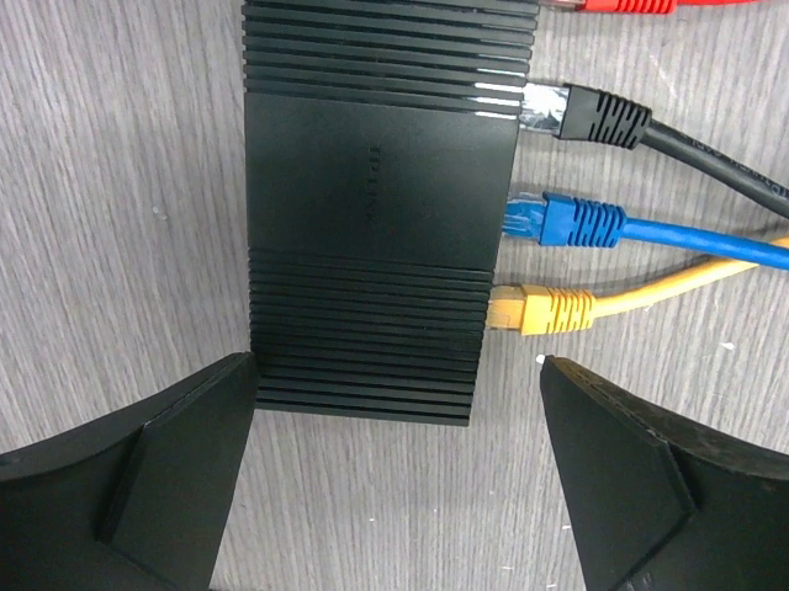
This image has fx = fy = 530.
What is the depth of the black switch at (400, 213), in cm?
13.2
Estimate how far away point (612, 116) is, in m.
0.131
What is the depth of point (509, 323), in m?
0.156
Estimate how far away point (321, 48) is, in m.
0.118
